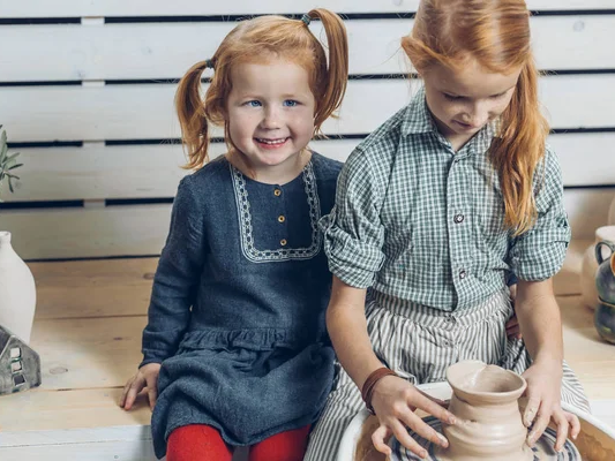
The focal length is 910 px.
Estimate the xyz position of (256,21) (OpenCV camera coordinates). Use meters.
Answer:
(-0.08, -0.34, 1.48)

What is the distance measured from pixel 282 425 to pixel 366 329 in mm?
207

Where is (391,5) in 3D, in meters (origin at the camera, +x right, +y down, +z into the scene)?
(0.20, -0.53, 2.13)

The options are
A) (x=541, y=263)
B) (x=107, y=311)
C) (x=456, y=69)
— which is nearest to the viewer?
(x=456, y=69)

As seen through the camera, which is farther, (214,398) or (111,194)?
(111,194)

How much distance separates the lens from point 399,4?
2133mm

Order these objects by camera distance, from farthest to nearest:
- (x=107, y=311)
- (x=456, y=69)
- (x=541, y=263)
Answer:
(x=107, y=311) > (x=541, y=263) > (x=456, y=69)

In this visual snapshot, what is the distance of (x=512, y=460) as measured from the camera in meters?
1.18

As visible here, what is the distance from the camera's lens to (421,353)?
148 cm

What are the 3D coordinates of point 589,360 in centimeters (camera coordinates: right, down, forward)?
(54, 25, 174)

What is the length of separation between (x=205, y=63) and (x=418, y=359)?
0.61 m

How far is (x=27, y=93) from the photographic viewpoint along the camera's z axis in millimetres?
2103

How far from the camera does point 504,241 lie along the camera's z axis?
1.48 m

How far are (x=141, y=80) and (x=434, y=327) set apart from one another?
102 cm

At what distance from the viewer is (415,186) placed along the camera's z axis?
1.42 metres

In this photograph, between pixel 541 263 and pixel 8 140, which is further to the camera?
pixel 8 140

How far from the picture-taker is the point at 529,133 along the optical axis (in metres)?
1.37

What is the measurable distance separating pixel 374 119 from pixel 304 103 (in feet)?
2.45

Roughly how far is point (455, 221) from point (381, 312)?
0.21 m

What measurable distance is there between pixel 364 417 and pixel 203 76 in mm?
1070

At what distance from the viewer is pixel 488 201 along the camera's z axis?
4.70 feet

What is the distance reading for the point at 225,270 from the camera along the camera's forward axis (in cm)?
155

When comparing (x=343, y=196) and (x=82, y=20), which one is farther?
(x=82, y=20)
